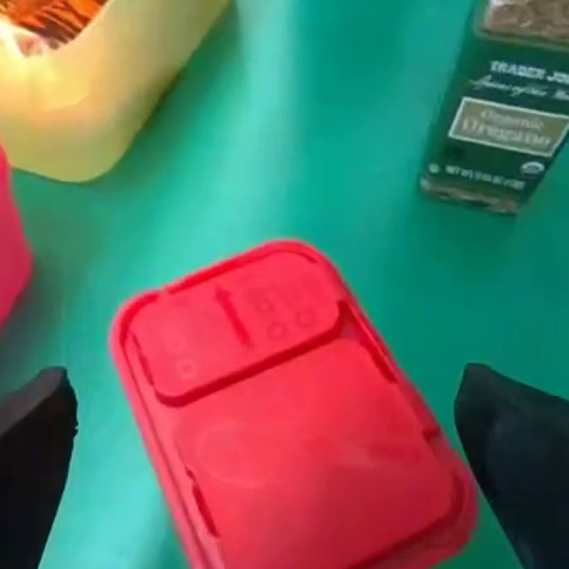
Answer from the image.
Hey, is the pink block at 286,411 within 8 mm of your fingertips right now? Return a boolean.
false
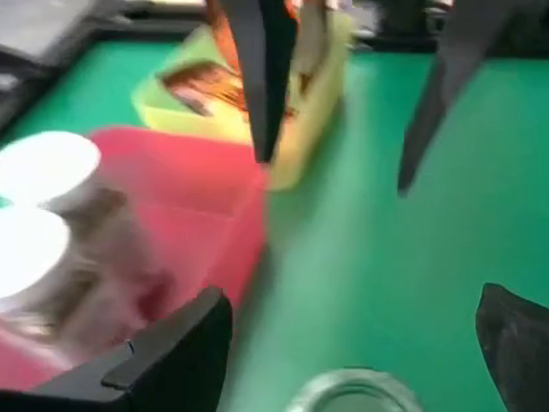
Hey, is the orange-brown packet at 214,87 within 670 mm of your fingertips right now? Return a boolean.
true
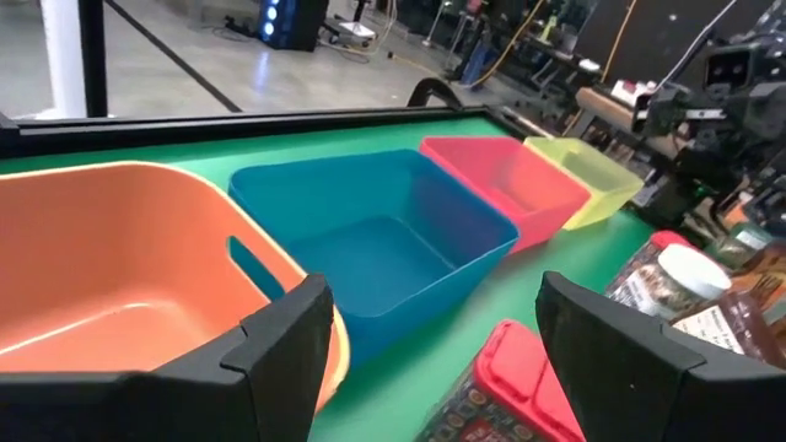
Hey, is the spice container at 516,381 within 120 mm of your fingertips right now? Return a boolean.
true
